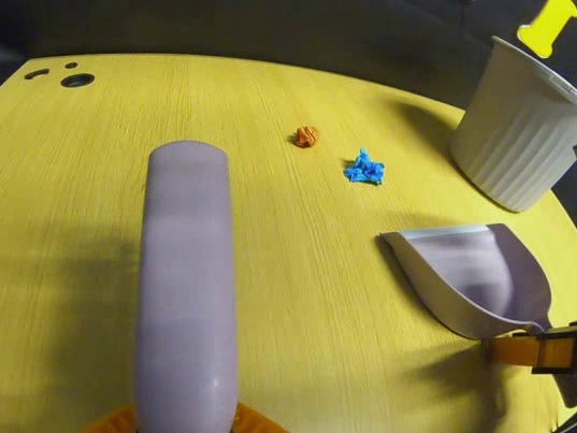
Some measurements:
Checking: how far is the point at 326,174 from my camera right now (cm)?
Maybe 40.4 centimeters.
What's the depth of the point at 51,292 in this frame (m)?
The depth is 0.203 meters.
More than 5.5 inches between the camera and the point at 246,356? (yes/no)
yes
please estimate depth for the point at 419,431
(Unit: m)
Maybe 0.221 meters.
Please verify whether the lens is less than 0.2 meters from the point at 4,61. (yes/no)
no
